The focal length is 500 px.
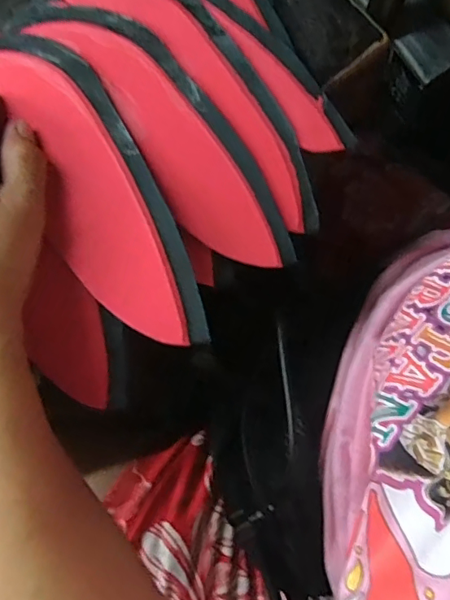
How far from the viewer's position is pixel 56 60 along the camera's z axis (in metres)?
0.286

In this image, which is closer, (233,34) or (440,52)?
(233,34)

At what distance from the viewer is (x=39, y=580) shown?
224 millimetres

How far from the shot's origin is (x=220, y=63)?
28.9 cm

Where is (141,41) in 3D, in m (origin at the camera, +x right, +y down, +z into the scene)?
(-0.050, -0.156, 0.289)

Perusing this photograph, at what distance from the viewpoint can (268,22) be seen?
30.2cm

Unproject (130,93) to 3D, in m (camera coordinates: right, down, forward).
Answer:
(-0.054, -0.121, 0.283)

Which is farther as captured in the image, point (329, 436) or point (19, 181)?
point (329, 436)

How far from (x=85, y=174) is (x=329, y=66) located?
0.166 meters

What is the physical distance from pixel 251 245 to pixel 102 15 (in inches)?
6.67

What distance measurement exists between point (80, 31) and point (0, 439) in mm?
229

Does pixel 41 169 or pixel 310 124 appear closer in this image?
pixel 41 169

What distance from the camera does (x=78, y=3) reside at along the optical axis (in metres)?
0.304

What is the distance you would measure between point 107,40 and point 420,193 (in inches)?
13.43

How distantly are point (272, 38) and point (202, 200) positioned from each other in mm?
116

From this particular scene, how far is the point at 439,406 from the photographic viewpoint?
0.862 ft

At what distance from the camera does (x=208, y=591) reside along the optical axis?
14.56 inches

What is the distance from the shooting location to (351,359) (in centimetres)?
34.8

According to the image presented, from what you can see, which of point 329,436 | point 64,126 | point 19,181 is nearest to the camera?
point 19,181

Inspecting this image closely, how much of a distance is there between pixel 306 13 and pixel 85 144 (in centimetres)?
17.3

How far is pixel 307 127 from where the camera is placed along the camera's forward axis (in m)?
0.295

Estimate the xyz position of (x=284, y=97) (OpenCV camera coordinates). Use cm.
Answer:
(3.6, -12.4, 29.3)

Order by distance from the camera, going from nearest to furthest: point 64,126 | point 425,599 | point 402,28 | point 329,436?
point 425,599, point 64,126, point 329,436, point 402,28
